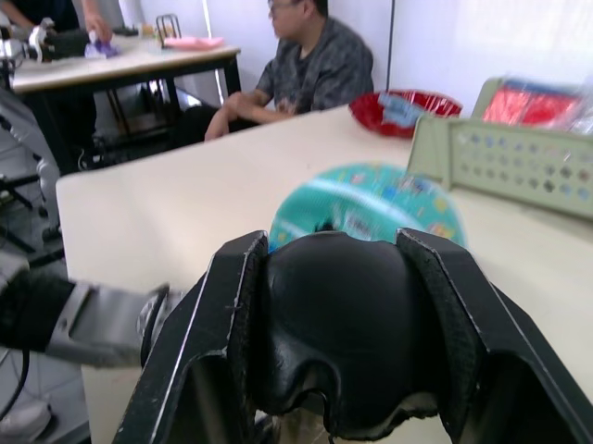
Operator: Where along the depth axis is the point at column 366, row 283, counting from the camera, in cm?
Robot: 7.3 cm.
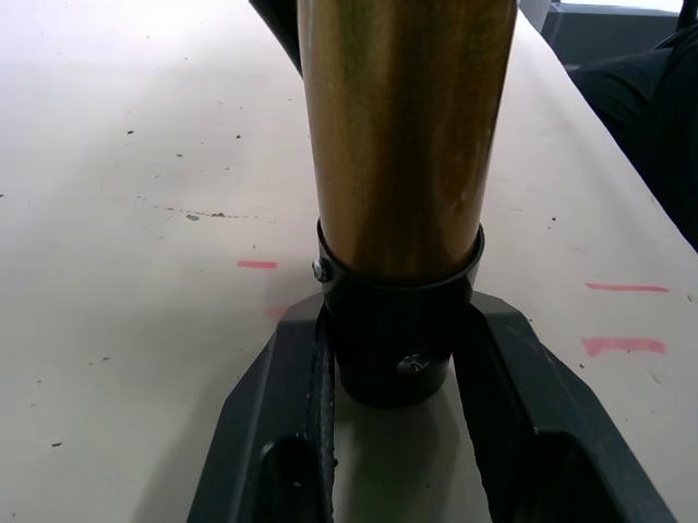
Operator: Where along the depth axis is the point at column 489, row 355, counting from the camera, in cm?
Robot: 6.9 cm.
